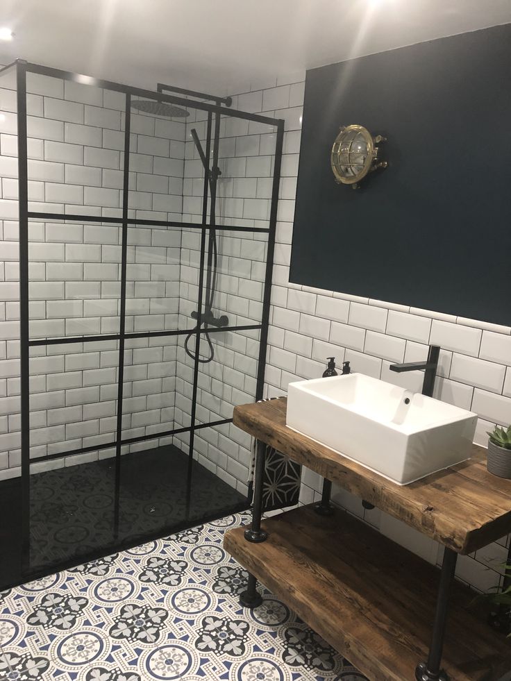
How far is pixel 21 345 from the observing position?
7.92 feet

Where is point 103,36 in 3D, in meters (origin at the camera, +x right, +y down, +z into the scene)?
(-0.70, -1.40, 2.51)

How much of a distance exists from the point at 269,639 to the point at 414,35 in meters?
2.61

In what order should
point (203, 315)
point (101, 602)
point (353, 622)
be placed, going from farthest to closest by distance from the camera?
point (203, 315)
point (101, 602)
point (353, 622)

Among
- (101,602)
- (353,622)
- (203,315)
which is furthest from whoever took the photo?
(203,315)

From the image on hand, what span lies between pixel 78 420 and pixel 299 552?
48.2 inches

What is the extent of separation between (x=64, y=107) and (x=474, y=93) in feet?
5.52

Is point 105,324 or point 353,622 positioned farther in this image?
point 105,324

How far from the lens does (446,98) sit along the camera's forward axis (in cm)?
222

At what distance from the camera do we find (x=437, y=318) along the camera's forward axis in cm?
232

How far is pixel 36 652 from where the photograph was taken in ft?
7.25

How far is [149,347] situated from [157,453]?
24.2 inches

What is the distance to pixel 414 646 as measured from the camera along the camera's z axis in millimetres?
1903

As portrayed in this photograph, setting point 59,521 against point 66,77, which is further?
point 59,521

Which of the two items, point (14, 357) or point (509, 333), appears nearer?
point (509, 333)

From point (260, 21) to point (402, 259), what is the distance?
1144 mm

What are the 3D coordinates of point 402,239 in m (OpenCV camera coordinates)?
(0.66, -0.45, 2.44)

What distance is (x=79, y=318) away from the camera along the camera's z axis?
2.54 metres

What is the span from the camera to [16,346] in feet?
11.2

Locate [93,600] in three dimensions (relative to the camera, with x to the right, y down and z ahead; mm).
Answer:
(-753, 1205, 2529)

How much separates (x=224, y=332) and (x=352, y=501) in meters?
1.14

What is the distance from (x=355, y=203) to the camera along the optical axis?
2.63 m

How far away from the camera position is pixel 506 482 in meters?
1.86
